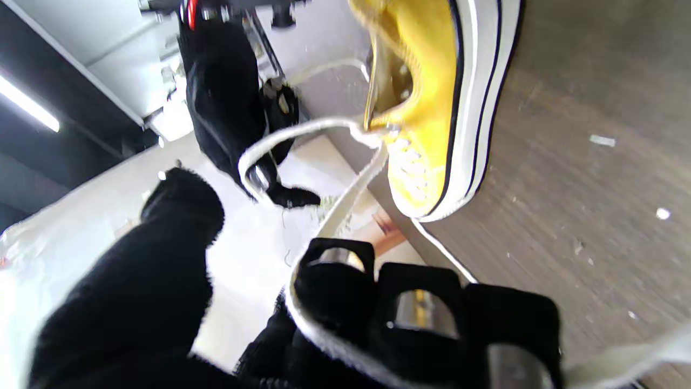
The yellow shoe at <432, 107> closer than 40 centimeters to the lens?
Yes
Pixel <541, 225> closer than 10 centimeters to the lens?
No
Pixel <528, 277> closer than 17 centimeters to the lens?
No
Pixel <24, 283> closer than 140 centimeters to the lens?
Yes
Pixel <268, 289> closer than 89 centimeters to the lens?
Yes
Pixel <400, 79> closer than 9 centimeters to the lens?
No
